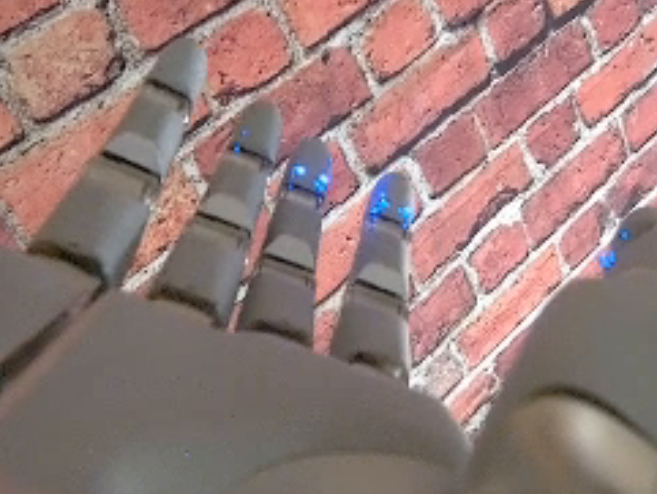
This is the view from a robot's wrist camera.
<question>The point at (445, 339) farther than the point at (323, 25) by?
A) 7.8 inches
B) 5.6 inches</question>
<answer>B)</answer>
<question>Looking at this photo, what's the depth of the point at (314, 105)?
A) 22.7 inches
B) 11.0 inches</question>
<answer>A)</answer>
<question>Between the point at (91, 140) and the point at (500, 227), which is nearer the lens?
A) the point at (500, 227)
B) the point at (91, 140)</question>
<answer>B)</answer>
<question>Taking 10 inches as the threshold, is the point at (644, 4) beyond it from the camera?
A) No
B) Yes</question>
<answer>B)</answer>
